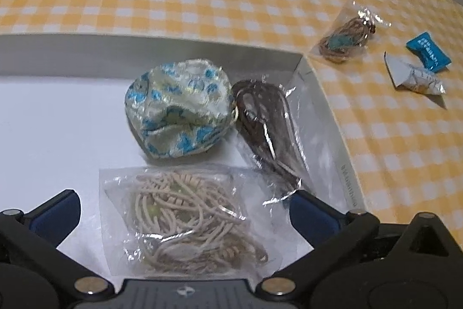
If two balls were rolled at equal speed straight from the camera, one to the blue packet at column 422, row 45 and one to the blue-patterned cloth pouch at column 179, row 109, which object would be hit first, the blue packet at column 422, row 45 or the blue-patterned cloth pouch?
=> the blue-patterned cloth pouch
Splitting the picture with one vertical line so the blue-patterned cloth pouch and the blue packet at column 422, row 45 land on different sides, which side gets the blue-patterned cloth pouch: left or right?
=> left
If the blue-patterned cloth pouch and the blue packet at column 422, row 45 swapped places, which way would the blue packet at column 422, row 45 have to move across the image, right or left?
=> left
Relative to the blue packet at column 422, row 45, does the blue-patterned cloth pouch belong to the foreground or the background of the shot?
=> the foreground
